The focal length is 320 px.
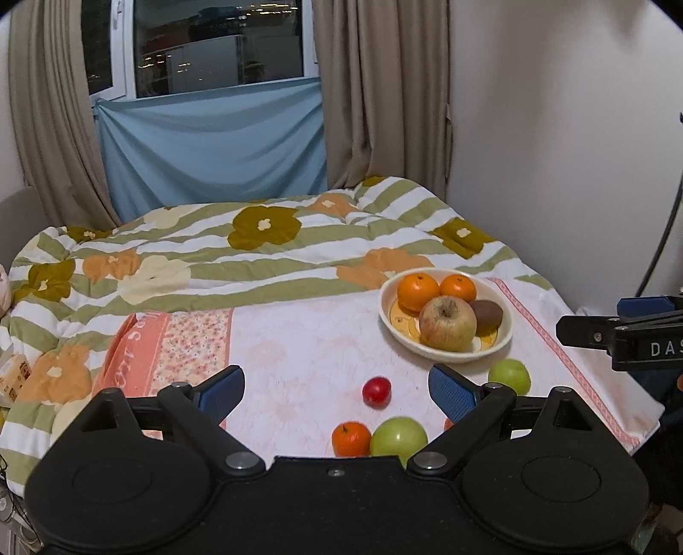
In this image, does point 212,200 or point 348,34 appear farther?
point 212,200

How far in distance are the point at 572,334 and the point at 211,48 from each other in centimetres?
171.3

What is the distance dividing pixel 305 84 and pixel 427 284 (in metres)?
1.346

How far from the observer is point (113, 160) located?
3.945 ft

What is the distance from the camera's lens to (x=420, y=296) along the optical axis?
17.03 inches

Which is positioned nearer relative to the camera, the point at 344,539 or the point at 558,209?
the point at 344,539

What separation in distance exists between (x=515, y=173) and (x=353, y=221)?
2.251 feet

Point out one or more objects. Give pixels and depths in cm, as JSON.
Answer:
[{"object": "small mandarin", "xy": [351, 439], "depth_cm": 27.3}]

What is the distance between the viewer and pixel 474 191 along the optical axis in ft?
4.393

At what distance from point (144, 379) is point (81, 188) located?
1.356 meters

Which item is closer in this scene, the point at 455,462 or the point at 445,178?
the point at 455,462

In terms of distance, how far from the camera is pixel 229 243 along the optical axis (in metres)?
1.014

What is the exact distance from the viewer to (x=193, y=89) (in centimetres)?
118.3

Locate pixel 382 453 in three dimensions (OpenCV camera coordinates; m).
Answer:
(0.039, 0.134, 0.250)

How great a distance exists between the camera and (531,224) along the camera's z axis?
1042 millimetres

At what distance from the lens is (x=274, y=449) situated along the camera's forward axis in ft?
0.959

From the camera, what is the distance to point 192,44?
41.30 inches

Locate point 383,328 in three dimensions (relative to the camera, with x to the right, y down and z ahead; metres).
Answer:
(0.064, 0.044, 0.438)
